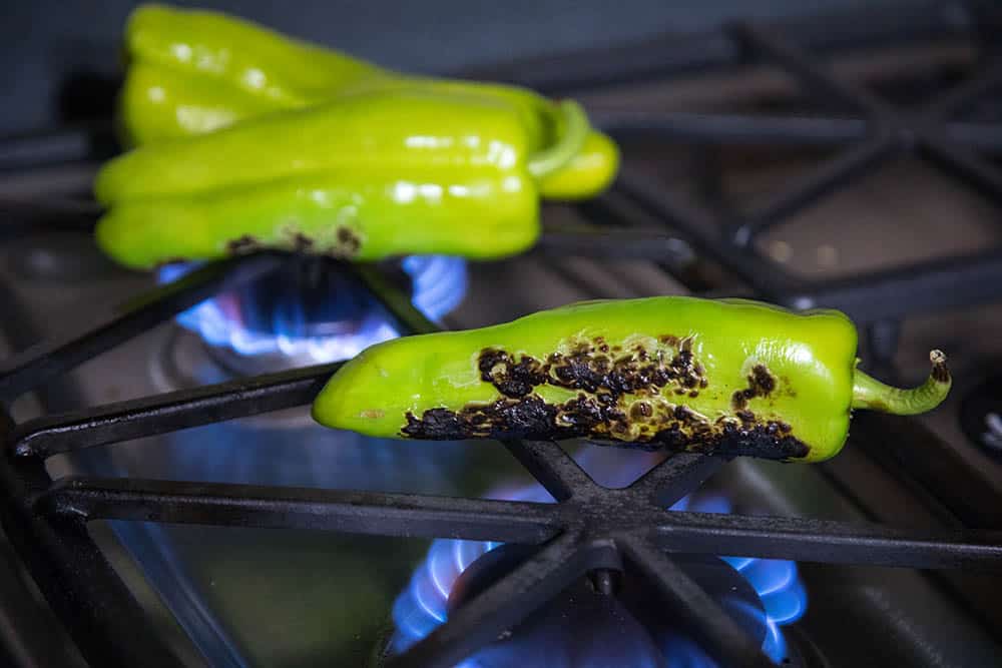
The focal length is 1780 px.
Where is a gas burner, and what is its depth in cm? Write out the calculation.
Position in the image: (299, 318)
Endpoints: (154, 373), (464, 279)
Apparent span = sqrt((464 - 154)**2 + (373 - 279)**2) = 324 px
Physical span ~ 10.2 cm
Distance = focal length * physical span / apparent span = 1780 * 10.2 / 324 = 56.0 cm
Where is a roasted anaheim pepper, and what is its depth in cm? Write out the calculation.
Position in the image: (628, 382)
Endpoints: (318, 397), (949, 377)
Apparent span = sqrt((949 - 318)**2 + (397 - 377)**2) = 631 px
Physical span ~ 16.5 cm
Distance = focal length * physical span / apparent span = 1780 * 16.5 / 631 = 46.5 cm
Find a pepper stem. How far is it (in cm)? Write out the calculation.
Position in the image: (901, 397)
Endpoints: (853, 401), (952, 382)
Apparent span = sqrt((952 - 853)**2 + (401 - 382)**2) = 101 px
Physical span ~ 2.6 cm
Distance = focal length * physical span / apparent span = 1780 * 2.6 / 101 = 45.8 cm
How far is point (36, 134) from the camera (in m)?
0.655
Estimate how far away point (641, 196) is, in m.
0.609
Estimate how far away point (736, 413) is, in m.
0.460
